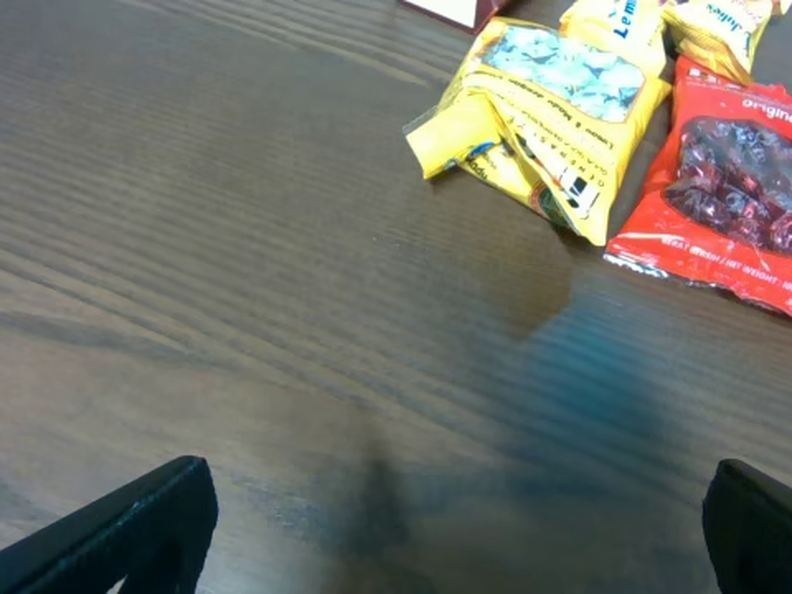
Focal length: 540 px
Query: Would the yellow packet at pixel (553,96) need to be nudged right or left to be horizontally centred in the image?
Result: left
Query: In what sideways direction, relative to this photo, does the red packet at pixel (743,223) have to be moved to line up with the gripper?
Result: left
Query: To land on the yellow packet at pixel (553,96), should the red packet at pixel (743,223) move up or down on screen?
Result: up
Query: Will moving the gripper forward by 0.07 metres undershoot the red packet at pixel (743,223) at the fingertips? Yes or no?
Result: yes
